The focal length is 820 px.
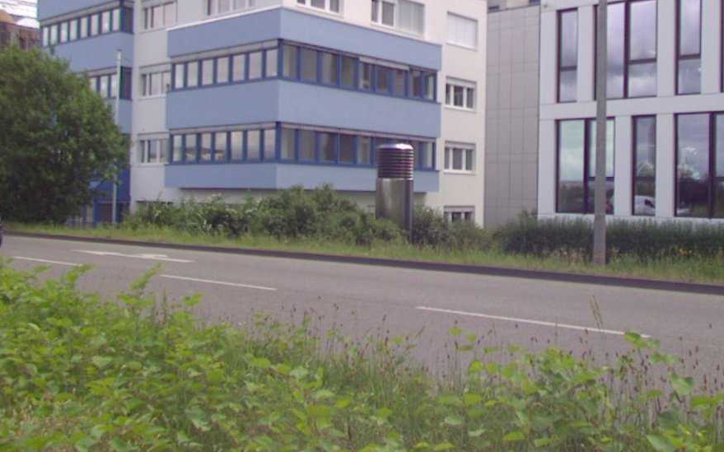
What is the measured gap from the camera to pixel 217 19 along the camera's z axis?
4143cm

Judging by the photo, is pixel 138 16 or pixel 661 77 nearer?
pixel 661 77

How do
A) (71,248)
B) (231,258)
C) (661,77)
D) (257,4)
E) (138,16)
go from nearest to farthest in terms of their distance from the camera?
(231,258) → (71,248) → (661,77) → (257,4) → (138,16)

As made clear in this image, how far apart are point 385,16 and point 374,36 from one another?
3.49 m

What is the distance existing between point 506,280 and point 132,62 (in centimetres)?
3822

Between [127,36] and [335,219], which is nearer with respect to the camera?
[335,219]

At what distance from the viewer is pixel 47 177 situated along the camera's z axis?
27527 mm

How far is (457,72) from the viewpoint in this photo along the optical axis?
47277 millimetres

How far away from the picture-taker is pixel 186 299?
11338 mm

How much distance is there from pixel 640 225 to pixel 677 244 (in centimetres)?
163

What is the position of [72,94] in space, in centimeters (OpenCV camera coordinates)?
(-948, -425, 2763)

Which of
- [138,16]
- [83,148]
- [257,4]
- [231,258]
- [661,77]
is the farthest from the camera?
[138,16]

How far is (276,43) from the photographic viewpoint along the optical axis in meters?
36.9

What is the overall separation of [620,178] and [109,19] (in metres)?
33.2

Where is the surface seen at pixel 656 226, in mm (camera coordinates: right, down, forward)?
(8630, 0, 23512)

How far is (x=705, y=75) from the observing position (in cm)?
2261

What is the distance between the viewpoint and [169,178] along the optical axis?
4271cm

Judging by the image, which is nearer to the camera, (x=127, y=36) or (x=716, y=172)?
(x=716, y=172)

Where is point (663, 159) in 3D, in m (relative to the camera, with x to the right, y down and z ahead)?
(8.89, -1.89, 23.56)

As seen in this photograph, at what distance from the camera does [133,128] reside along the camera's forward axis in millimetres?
46864

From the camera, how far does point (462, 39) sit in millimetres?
47754

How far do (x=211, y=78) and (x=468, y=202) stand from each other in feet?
55.2

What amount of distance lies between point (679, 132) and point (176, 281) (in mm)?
16145
